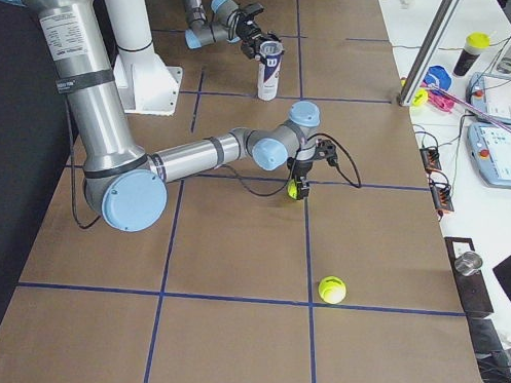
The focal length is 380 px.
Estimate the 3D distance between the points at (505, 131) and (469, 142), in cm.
13.3
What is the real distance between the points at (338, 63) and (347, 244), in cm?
84.8
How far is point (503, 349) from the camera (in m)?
1.022
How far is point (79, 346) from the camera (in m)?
0.946
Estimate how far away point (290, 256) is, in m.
1.085
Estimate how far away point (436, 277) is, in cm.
104.9
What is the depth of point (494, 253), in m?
1.203
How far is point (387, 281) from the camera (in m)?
1.041
